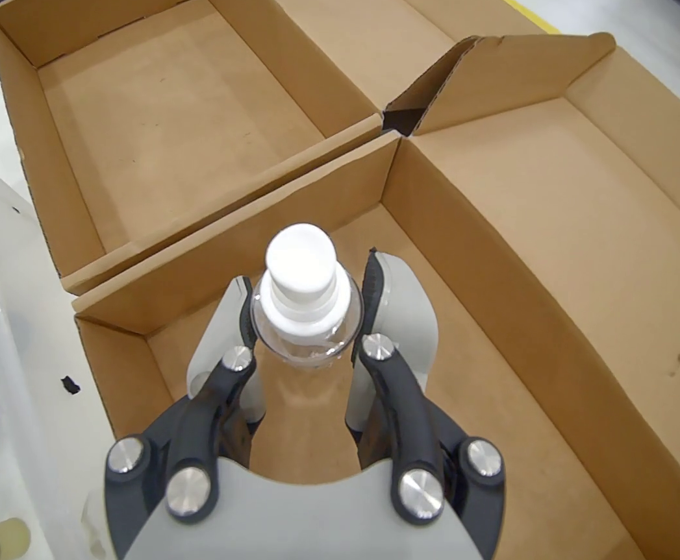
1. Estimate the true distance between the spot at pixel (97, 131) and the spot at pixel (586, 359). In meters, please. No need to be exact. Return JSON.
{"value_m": 0.40}
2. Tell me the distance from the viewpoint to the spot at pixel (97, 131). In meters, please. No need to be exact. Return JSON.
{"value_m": 0.26}
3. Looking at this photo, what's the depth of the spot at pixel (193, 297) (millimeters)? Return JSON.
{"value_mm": 201}
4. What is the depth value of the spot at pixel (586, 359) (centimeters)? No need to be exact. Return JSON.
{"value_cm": 16}
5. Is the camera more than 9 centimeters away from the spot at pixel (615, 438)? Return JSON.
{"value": true}
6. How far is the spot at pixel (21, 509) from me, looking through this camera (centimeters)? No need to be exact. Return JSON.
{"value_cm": 17}
